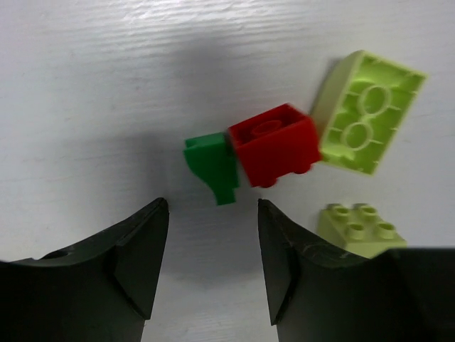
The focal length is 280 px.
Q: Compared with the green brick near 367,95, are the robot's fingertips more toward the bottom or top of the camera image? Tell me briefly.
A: The robot's fingertips are closer to the bottom edge than the green brick near 367,95.
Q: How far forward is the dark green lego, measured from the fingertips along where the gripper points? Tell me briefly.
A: Around 0.5 cm forward.
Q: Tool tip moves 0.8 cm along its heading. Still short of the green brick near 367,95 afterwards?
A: yep
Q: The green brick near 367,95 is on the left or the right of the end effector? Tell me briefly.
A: Easy: right.
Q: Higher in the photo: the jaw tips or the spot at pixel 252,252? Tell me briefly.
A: The jaw tips are higher in the photo.
